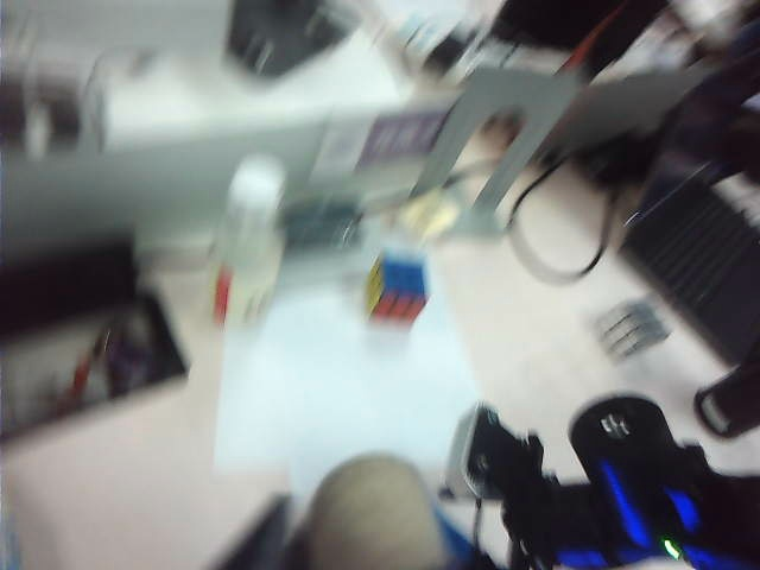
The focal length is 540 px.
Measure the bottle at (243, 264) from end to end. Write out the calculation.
True span ≈ 17.8 cm
Edge pixels: (232, 323), (266, 156)
Span in pixels = √((266 − 232)² + (323 − 156)²) = 170 px
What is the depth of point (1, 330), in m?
0.494
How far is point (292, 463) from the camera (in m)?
0.527
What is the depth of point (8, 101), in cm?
51.6
